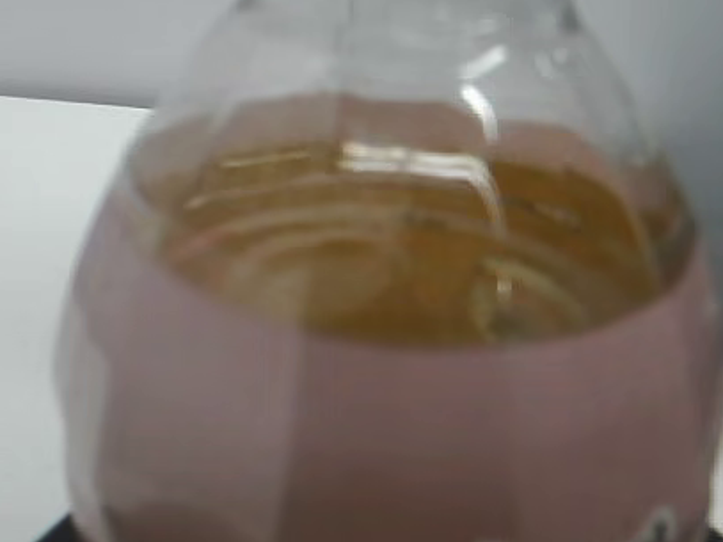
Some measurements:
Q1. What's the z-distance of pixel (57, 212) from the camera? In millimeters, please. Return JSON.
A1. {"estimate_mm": 458}

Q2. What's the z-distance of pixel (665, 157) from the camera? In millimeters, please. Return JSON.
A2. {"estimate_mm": 556}

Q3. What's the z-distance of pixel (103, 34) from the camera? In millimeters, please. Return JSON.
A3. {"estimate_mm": 586}

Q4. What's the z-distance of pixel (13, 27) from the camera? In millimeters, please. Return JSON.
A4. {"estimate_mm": 594}

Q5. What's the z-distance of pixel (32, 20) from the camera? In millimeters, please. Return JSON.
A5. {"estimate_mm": 589}

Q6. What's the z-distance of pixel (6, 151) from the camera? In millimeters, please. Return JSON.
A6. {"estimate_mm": 525}

